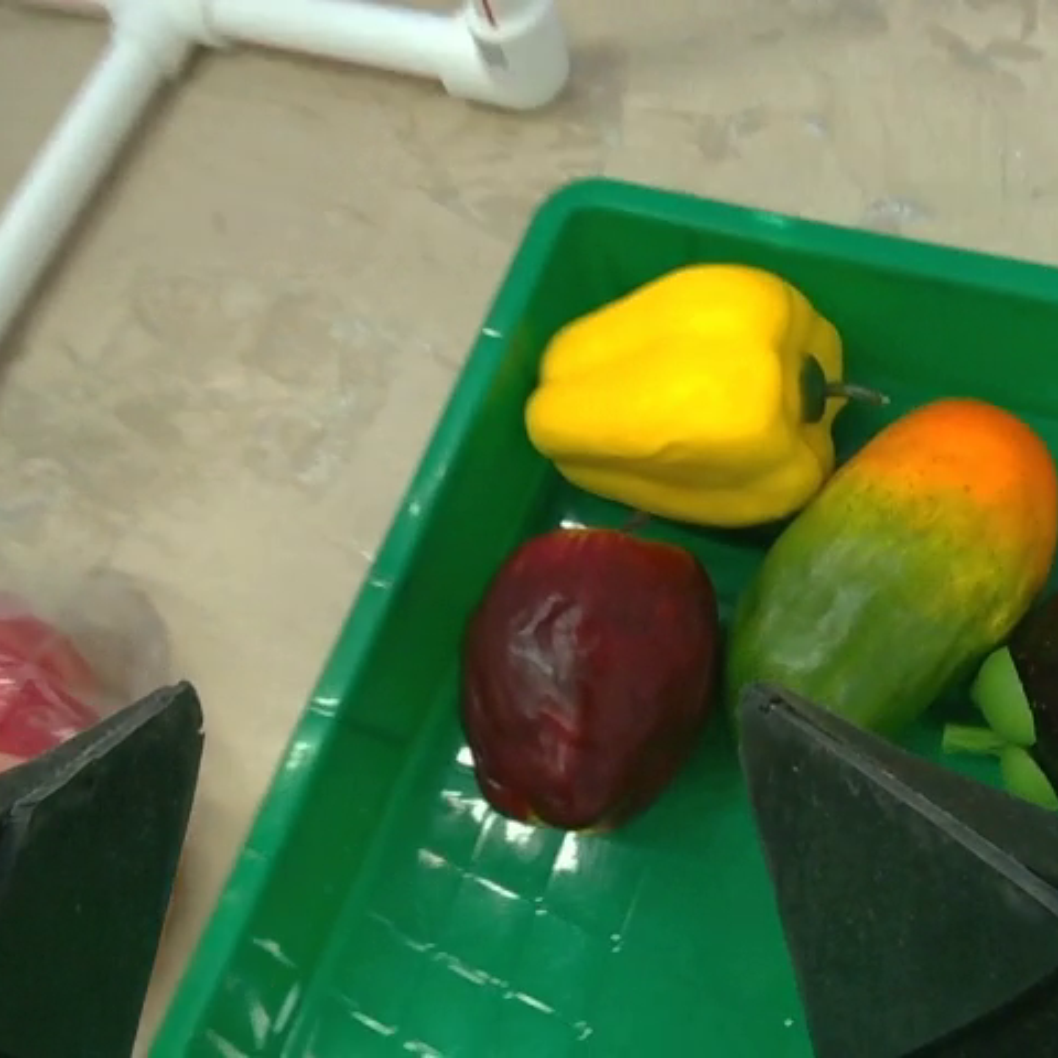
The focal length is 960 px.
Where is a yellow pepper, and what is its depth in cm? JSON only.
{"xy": [688, 397], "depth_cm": 26.3}
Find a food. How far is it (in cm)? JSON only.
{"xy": [591, 633], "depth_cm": 24.6}
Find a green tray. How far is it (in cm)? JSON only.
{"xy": [428, 931], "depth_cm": 30.2}
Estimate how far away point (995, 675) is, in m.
0.242
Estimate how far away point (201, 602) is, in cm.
36.7
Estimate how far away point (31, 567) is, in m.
0.395
